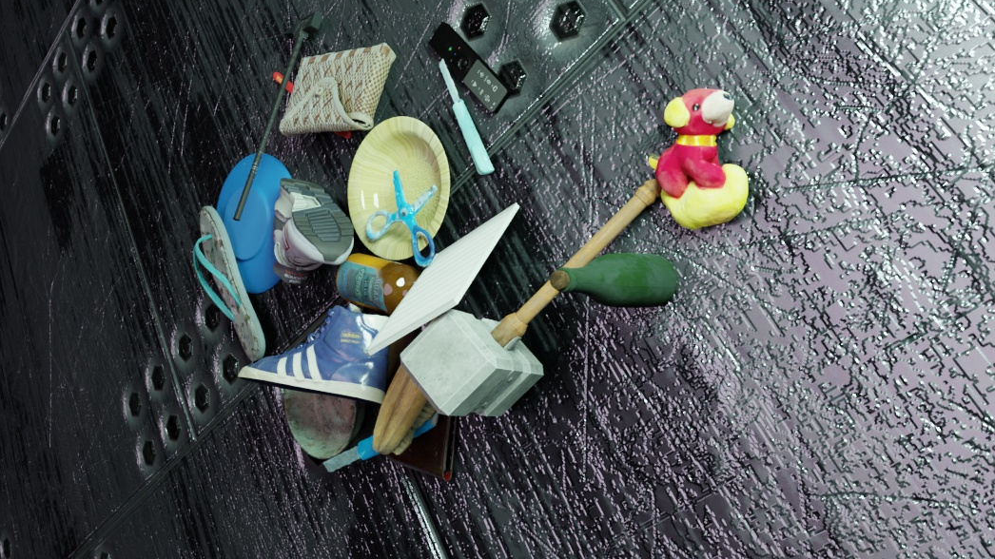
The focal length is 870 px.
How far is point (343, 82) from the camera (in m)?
1.200
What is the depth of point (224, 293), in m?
1.364
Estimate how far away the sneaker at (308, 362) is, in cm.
115.1
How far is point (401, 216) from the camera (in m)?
1.097
